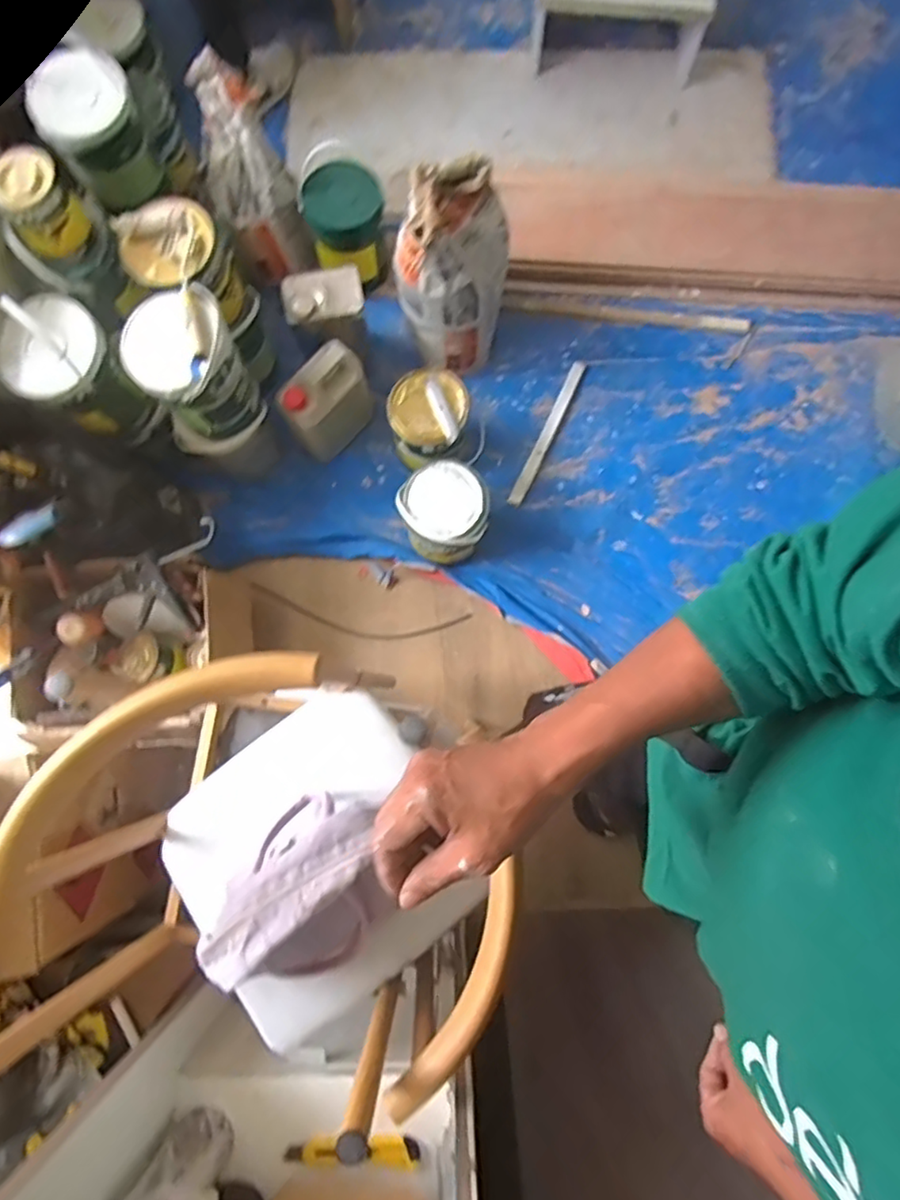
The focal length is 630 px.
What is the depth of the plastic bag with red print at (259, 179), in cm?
128.7
